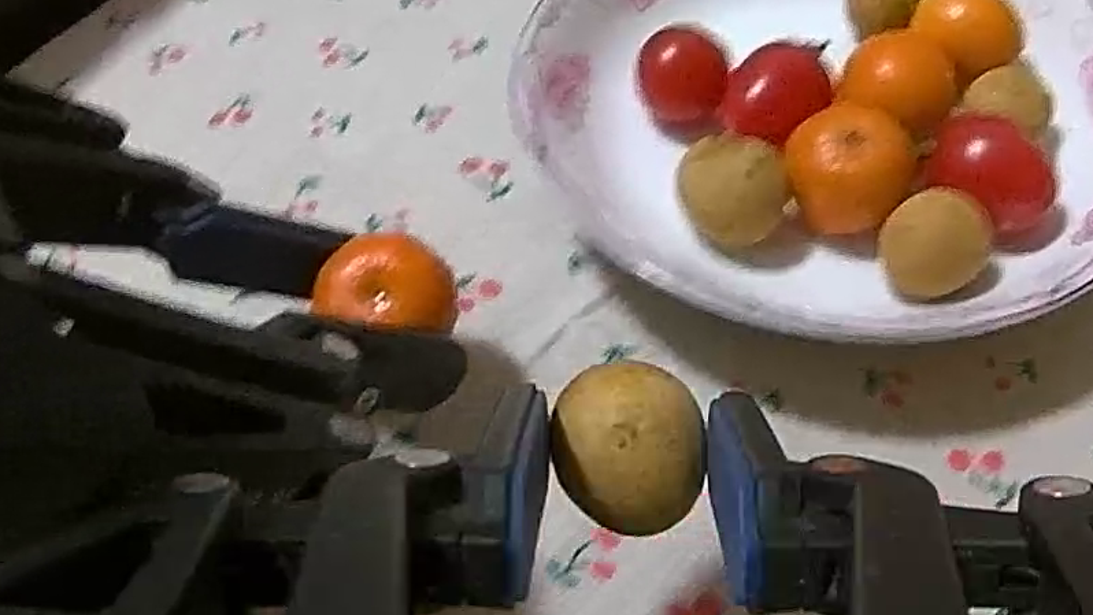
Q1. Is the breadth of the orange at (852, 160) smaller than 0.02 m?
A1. no

